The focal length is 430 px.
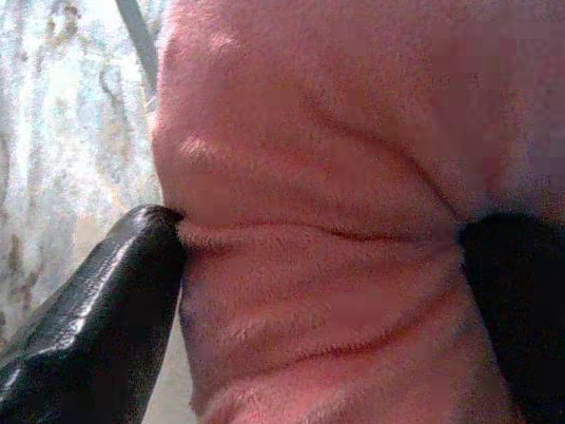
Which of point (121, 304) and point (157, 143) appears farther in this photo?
point (157, 143)

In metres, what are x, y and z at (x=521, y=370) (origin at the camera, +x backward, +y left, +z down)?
(-0.075, -0.043, 0.028)

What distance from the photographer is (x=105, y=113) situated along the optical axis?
584 mm

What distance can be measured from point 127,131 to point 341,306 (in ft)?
1.77

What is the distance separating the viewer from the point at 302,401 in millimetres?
68

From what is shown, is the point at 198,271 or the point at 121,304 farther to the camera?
the point at 198,271

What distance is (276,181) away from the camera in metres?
0.08

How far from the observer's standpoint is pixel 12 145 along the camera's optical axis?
0.64 m

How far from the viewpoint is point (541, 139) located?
69mm

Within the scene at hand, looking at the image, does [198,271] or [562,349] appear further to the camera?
[198,271]

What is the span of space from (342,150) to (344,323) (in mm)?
31

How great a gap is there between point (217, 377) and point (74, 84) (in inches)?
25.65

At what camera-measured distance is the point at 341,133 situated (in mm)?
76

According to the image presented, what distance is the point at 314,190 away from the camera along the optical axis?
0.08 m

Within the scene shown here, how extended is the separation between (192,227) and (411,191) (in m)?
0.04

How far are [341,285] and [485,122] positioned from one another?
0.123 feet

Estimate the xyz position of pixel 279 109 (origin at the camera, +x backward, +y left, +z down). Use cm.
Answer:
(-7.6, 0.0, -1.8)

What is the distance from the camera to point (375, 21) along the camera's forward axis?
66 millimetres

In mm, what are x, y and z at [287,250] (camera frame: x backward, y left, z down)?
(-80, -1, 7)

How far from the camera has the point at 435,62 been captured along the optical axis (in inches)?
2.60

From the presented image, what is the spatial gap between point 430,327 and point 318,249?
26 mm
